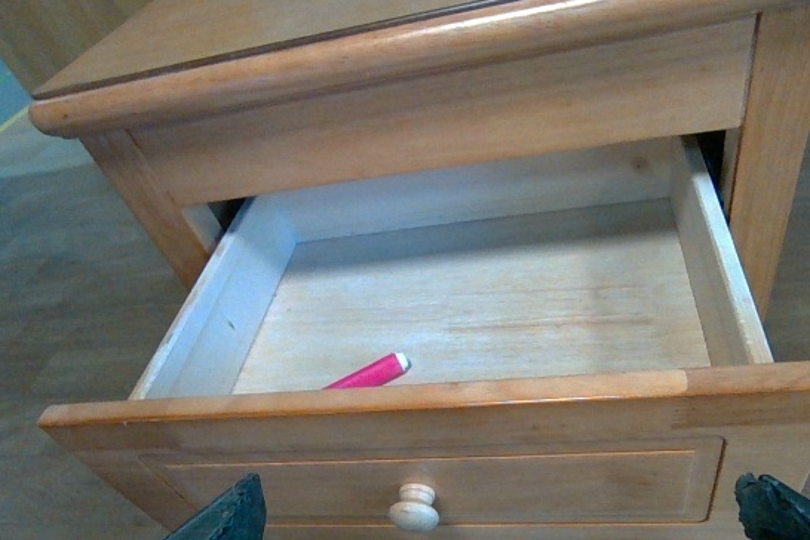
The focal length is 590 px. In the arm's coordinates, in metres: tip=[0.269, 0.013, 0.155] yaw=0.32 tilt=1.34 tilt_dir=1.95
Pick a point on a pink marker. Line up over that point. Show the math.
Pink marker: at (368, 373)
Going straight down, the gripper lands: below the image
Error right in the image ~ -0.108 m
Error up in the image ~ 0.230 m
Image right, in the arm's axes = (cos(yaw), sin(yaw)) = (cos(0.32), sin(0.32)) = (0.949, 0.315)
Image up, in the arm's axes = (-sin(yaw), cos(yaw)) = (-0.315, 0.949)
Move = error right * image right + error up * image up = -0.108 * (0.949, 0.315) + 0.230 * (-0.315, 0.949) = (-0.175, 0.184) m
New position = tip + move = (0.269, 0.013) + (-0.175, 0.184) = (0.094, 0.197) m
Length of the move = sqrt((-0.175)**2 + 0.184**2) = 0.254 m
Lined up before moving (within 0.02 m)? 0.254 >= 0.02, so no
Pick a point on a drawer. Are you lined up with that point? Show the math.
Drawer: at (462, 441)
Going straight down, the gripper lands: below the image
Error right in the image ~ -0.031 m
Error up in the image ~ 0.111 m
Image right, in the arm's axes = (cos(yaw), sin(yaw)) = (cos(0.32), sin(0.32)) = (0.949, 0.315)
Image up, in the arm's axes = (-sin(yaw), cos(yaw)) = (-0.315, 0.949)
Move = error right * image right + error up * image up = -0.031 * (0.949, 0.315) + 0.111 * (-0.315, 0.949) = (-0.064, 0.096) m
New position = tip + move = (0.269, 0.013) + (-0.064, 0.096) = (0.205, 0.109) m
Length of the move = sqrt((-0.064)**2 + 0.096**2) = 0.115 m
Lined up (within 0.02 m)? 0.115 >= 0.02, so no
